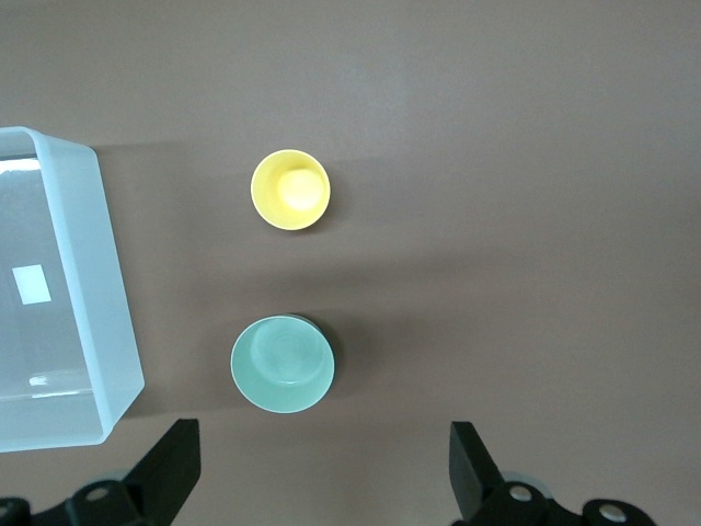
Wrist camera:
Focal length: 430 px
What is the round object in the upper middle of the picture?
A small yellow cup or bowl
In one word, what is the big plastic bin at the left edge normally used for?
Storage
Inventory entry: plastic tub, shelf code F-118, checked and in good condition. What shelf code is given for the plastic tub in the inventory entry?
The shelf code for the plastic tub is F-118.
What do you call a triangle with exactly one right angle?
A right triangle
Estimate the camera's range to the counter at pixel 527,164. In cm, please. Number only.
47.8
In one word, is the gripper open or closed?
Open
